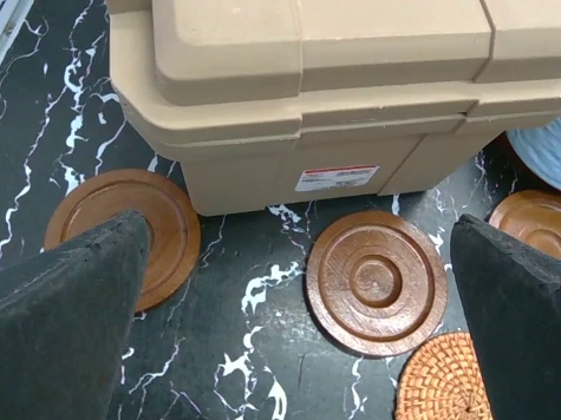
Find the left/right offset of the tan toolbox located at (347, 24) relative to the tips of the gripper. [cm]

Roughly 2.0 cm to the right for the tan toolbox located at (347, 24).

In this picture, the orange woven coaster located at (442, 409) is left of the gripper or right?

I'm going with right.

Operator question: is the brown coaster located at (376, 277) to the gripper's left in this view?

No.

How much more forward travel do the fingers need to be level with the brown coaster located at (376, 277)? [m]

It's 0.100 m.

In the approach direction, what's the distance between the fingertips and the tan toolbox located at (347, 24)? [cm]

Something like 10.4 cm.

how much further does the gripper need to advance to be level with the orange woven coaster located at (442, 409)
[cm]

Estimated 1.2 cm.

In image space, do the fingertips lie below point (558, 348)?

No.

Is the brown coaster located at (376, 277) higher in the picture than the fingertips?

No.

